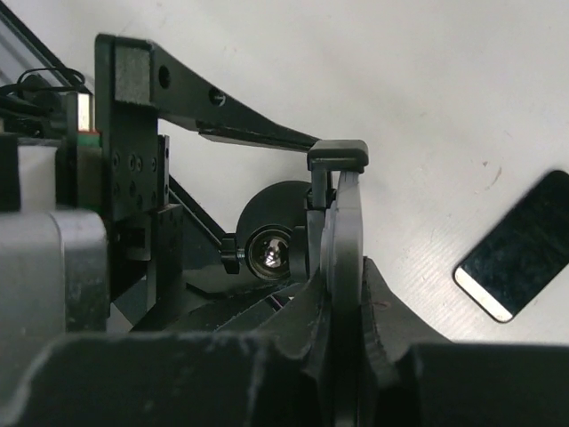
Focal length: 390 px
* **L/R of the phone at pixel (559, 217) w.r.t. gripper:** Right.
